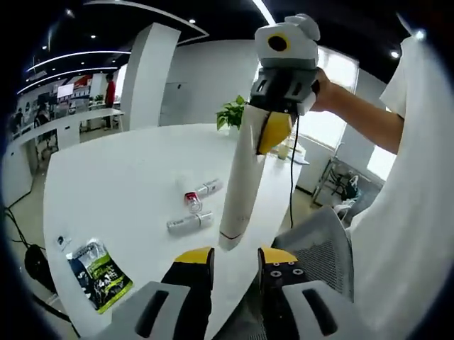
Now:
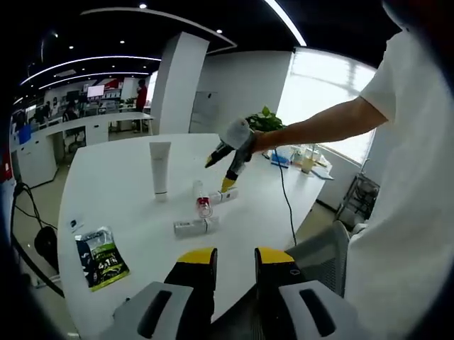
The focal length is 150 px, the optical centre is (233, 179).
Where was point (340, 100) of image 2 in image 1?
hidden
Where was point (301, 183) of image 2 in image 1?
[277, 169]
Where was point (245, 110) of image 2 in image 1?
[216, 99]
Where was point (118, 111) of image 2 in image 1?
[87, 109]
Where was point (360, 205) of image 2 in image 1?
[335, 187]
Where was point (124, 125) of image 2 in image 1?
[94, 123]
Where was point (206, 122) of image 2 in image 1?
[176, 114]
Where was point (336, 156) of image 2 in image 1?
[310, 142]
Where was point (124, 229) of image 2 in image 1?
[115, 238]
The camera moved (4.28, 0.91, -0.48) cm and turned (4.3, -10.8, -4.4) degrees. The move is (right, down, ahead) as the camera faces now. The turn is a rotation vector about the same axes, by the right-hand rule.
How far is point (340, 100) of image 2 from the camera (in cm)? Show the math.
In image 1: hidden, so can't triangulate
Depth by eye ≈ 167.9 cm
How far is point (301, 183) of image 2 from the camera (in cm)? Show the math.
In image 1: (277, 169)
Lens distortion: small
Corrected for the turn = (277, 169) rotated by (-4.3, 10.8, 4.4) degrees = (310, 185)
Parallax in x = 310 − 301 = 9 px, too small to triangulate
Depth by eye ≈ 81.3 cm
